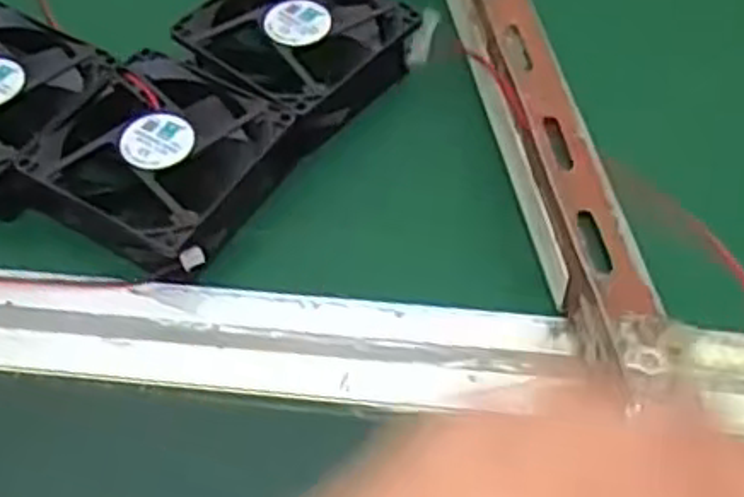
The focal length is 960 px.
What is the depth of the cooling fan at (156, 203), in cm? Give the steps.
Endpoints: (74, 111), (252, 215)
Real size: about 8.2 cm
Apparent size = sqrt((252 - 74)^2 + (215 - 111)^2) = 206 px
Depth = focal length * real size / apparent size = 960 * 8.2 / 206 = 38.2 cm
